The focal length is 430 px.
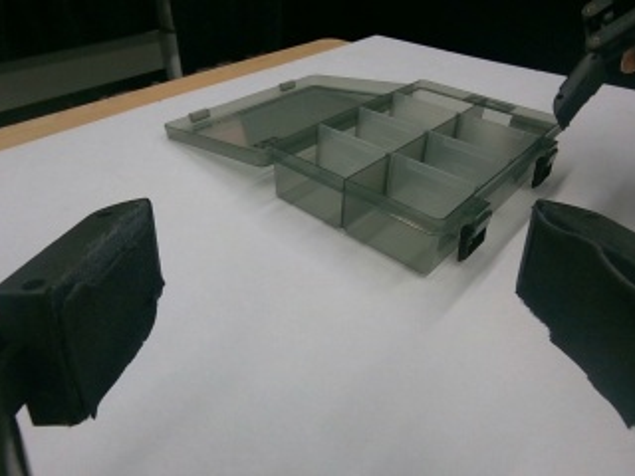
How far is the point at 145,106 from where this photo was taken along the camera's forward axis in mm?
441

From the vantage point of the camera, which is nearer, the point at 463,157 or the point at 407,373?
the point at 407,373

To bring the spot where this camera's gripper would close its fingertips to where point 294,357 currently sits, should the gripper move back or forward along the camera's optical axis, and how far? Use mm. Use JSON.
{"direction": "forward", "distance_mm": 93}

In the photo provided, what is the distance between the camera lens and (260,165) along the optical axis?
325mm

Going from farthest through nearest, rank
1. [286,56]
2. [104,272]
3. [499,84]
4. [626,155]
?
[286,56]
[499,84]
[626,155]
[104,272]

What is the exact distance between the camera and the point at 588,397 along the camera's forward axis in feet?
0.633

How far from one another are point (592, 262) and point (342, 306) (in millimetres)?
161

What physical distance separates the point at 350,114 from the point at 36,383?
1.010 feet

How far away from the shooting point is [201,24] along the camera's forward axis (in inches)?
73.15

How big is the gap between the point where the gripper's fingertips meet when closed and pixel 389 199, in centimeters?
13.5

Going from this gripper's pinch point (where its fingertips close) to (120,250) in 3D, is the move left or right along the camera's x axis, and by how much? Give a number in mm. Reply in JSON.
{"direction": "left", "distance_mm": 45}

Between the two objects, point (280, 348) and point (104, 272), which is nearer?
point (104, 272)

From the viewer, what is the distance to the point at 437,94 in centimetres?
39.0

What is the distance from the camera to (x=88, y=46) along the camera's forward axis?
162.8 centimetres

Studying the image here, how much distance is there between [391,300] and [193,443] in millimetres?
122

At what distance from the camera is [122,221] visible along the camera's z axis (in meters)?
0.083

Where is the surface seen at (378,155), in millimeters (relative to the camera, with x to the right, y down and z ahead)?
(41, -56, 291)

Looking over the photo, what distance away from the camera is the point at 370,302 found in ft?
0.772

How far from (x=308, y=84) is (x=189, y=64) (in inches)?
62.57

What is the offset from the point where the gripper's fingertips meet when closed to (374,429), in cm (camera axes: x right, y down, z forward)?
(1.5, 7.7, 6.6)

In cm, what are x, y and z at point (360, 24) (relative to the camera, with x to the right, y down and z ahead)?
(12.0, -60.4, 121.7)

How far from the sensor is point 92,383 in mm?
71

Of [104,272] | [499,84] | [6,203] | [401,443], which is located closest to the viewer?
[104,272]

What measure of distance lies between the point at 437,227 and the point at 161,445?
0.532 ft

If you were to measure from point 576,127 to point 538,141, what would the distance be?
0.166m

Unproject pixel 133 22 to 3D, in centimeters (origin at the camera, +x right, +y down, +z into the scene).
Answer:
(-74.3, -87.2, 171.9)

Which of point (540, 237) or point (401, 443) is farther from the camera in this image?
point (401, 443)
